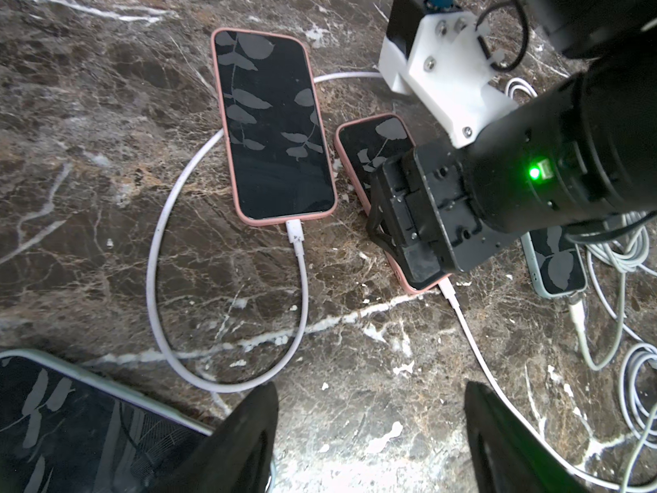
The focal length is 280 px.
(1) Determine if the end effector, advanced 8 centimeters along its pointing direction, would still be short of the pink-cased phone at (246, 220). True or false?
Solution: True
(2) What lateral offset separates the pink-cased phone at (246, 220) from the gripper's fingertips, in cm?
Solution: 8.4 centimeters left
